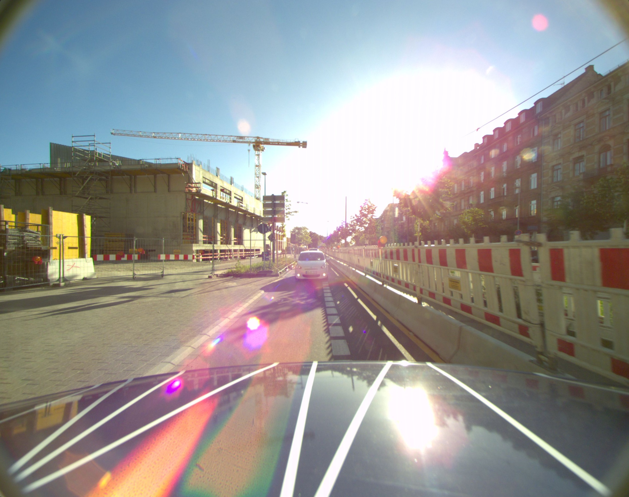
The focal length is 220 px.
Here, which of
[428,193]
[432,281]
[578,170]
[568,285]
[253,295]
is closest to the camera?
[568,285]

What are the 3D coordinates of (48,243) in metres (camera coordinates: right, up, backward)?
(-10.54, 0.29, -8.71)

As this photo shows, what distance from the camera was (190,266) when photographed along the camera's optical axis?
19436 millimetres

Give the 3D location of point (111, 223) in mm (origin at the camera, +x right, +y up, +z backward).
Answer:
(-23980, 3245, -26002)

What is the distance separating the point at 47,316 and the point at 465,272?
29.7 feet

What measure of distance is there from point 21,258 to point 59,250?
101cm

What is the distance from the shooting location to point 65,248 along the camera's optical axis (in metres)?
9.49

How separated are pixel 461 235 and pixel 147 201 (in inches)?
1796

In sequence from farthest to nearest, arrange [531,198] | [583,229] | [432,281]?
[531,198] → [583,229] → [432,281]

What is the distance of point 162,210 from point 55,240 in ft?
59.4

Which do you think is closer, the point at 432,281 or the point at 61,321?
the point at 432,281

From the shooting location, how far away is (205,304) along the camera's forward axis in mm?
6745

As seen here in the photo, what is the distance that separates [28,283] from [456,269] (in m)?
13.6

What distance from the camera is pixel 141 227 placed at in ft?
83.9

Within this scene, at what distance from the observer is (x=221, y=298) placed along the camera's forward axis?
7.56 metres

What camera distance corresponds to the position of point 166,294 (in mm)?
8008

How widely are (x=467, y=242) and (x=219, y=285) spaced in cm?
4254

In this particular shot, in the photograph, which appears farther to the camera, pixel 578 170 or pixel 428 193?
pixel 578 170

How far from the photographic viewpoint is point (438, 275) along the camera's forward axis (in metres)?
3.20

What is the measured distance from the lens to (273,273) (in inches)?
495

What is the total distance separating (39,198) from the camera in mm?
27045

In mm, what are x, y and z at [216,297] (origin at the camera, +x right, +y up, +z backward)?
(-3462, -1605, -7692)
